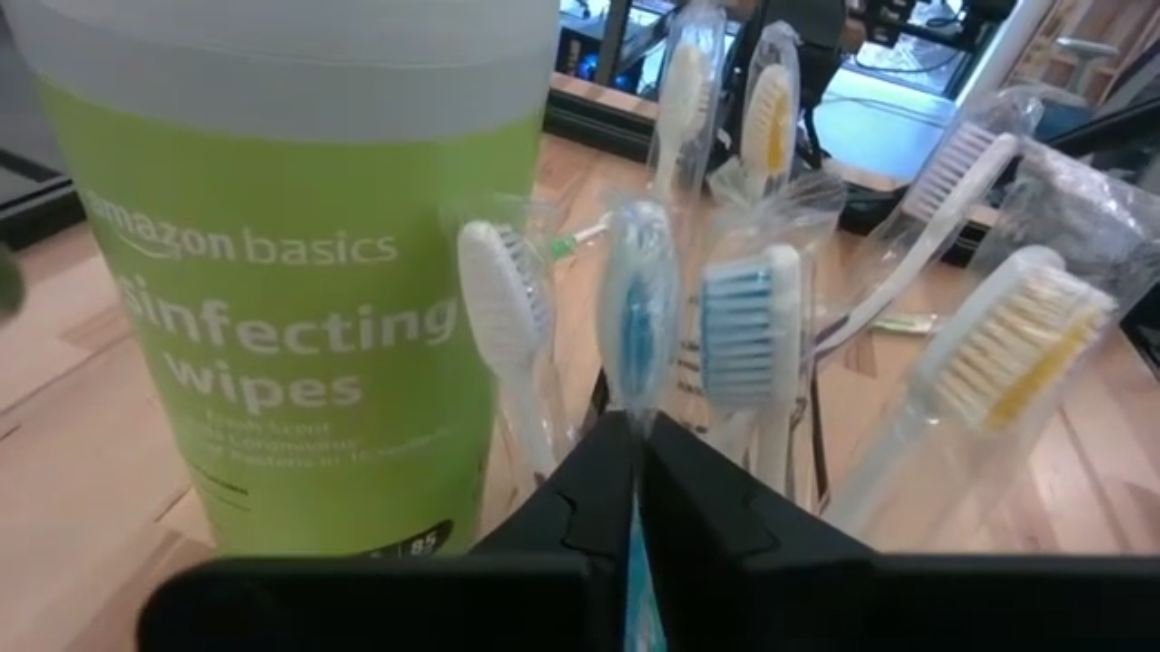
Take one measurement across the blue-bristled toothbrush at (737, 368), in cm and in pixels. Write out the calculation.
Physical span ~ 1.6 cm
Endpoints: (702, 368), (800, 368)
Span in pixels = 800 - 702 = 98 px
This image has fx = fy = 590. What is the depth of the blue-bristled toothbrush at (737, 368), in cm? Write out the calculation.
Distance from the camera = focal length * physical span / span in pixels = 590 * 1.6 / 98 = 9.6 cm
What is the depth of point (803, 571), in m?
0.045
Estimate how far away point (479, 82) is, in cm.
10.7
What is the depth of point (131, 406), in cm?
26.0
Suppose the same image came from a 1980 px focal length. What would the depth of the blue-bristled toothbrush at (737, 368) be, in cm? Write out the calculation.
Distance from the camera = focal length * physical span / span in pixels = 1980 * 1.6 / 98 = 32.3 cm
